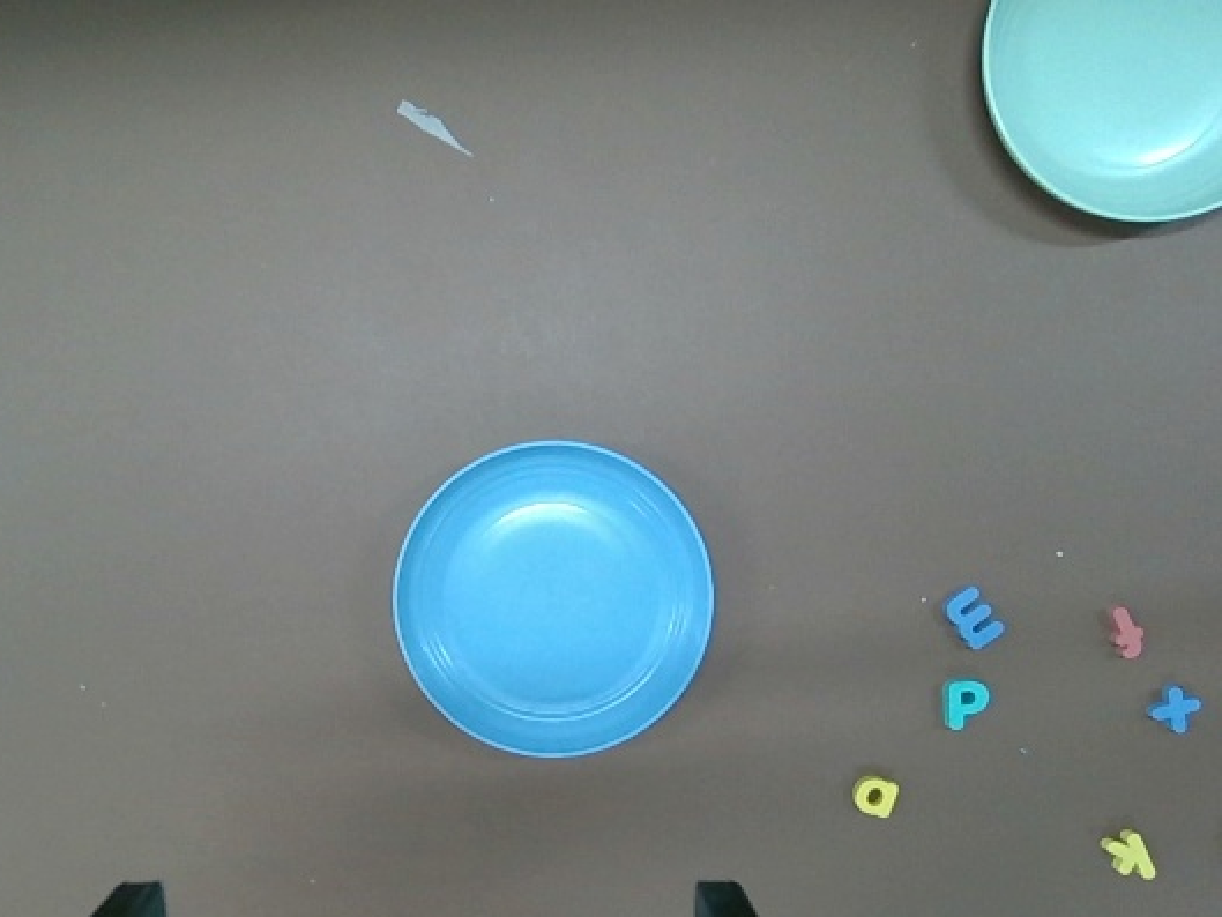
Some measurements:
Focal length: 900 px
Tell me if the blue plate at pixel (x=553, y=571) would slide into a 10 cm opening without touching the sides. No.
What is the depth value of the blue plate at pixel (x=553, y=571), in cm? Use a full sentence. The blue plate at pixel (x=553, y=571) is at a depth of 57.0 cm.
